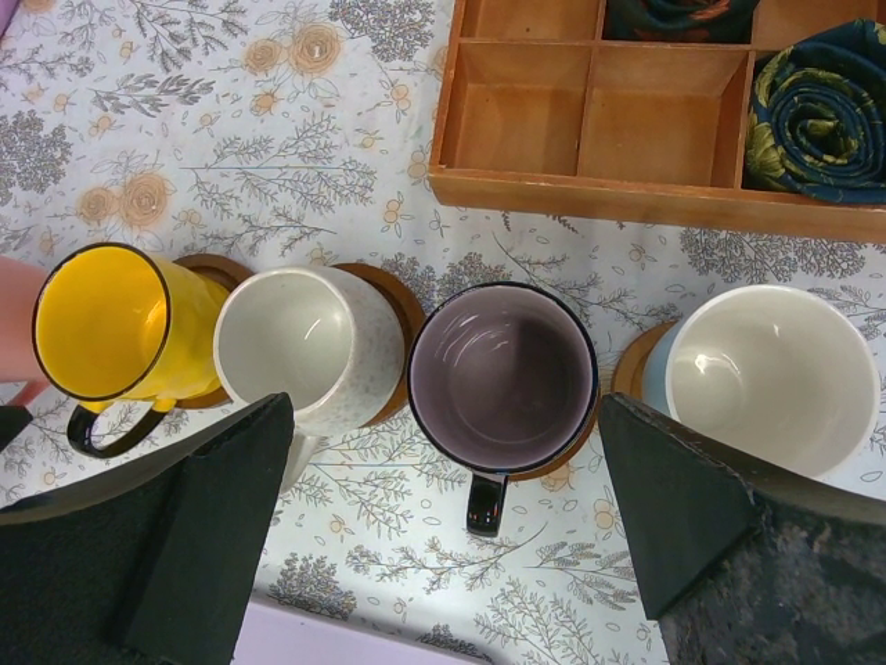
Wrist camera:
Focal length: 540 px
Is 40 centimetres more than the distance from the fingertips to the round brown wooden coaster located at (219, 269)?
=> yep
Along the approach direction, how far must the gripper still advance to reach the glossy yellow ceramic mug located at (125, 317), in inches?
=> Around 6 inches forward.
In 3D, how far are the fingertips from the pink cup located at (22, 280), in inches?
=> About 14 inches.
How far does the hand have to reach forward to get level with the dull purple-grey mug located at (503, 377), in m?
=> I'd say 0.12 metres.
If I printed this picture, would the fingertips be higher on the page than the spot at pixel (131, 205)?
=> Nope.
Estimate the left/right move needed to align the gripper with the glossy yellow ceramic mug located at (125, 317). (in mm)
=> About 210 millimetres to the left.
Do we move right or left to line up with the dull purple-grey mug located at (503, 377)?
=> My answer: right.
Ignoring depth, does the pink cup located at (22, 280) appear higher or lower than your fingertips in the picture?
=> The pink cup located at (22, 280) is higher in the picture.
